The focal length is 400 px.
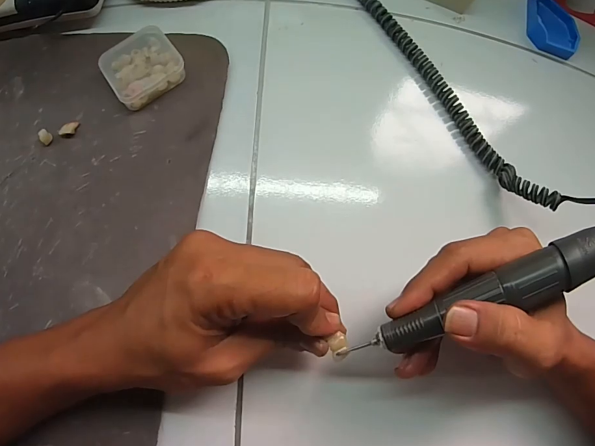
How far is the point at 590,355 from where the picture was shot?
0.212 meters

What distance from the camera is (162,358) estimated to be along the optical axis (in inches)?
7.09

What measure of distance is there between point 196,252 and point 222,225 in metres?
0.083

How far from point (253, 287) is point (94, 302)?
0.147 meters

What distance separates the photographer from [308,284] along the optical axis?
180 millimetres

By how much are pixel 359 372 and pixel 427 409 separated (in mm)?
59

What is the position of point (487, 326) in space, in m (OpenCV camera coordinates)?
(0.092, 0.048, 0.172)

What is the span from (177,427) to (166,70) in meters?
0.262

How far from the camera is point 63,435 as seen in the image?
230mm

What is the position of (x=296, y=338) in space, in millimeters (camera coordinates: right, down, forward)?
(0, 64, 216)

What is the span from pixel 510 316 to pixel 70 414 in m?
0.294

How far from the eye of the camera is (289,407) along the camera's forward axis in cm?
25.1

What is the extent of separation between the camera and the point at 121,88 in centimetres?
26.9

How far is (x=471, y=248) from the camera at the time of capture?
203 millimetres

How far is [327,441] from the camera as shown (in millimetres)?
246

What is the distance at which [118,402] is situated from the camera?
0.791 ft

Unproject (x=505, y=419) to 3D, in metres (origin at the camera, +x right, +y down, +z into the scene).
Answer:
(0.161, 0.143, 0.246)

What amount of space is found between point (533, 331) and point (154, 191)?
25.0 cm
